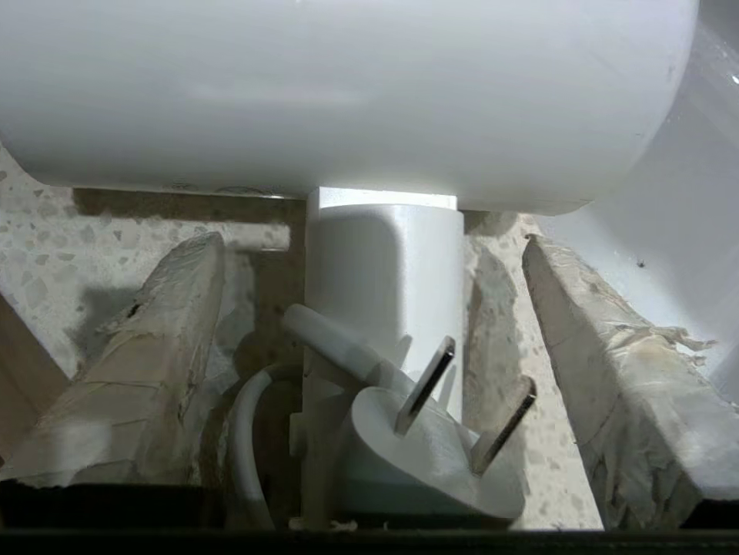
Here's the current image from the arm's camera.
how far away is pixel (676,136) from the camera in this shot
Somewhere near 32.2 cm.
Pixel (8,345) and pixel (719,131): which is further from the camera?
pixel (8,345)
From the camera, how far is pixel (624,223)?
29.7 cm from the camera.
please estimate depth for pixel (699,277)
It's about 30.4 cm away.
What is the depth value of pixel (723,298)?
About 30.3 cm.
